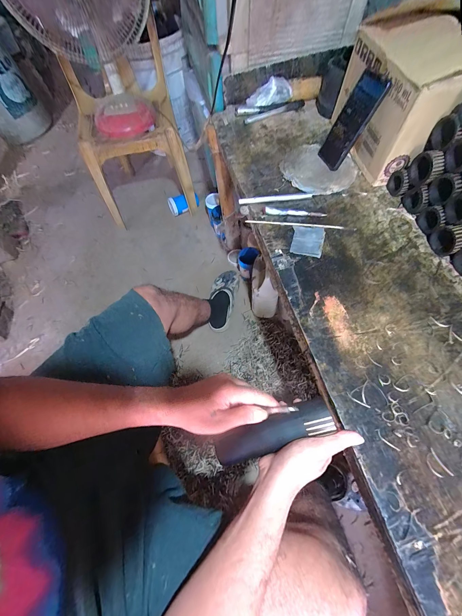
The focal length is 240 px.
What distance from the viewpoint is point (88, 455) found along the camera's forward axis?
0.395m

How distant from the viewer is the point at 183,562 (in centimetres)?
30.5

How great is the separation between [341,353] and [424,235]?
0.318 meters

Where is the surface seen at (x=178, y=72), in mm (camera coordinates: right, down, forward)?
(-265, -1180, 1214)

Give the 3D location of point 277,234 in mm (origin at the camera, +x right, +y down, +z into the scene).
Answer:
(97, -154, 506)

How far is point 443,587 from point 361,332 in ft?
0.986

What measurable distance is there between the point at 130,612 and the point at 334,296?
1.630 feet

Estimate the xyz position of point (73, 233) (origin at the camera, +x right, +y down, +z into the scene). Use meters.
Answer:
(-0.841, -0.401, 1.295)

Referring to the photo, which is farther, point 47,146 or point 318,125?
point 47,146

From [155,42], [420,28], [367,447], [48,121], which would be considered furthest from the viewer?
[48,121]

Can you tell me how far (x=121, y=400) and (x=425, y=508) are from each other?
1.320 feet

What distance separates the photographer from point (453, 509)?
296mm

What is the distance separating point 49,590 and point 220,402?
0.249 m

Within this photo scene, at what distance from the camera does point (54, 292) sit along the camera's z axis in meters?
1.098

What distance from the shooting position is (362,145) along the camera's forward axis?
22.29 inches

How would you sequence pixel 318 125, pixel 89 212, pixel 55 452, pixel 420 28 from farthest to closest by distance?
pixel 89 212 → pixel 318 125 → pixel 420 28 → pixel 55 452

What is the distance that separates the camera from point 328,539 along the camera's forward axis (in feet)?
1.133

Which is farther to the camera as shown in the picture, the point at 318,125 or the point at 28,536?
the point at 318,125

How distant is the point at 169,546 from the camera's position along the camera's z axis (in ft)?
1.049

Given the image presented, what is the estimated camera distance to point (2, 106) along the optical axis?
148.7 cm

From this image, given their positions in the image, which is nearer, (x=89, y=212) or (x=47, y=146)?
(x=89, y=212)

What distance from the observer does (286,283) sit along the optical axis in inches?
17.78

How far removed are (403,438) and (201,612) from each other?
308 mm
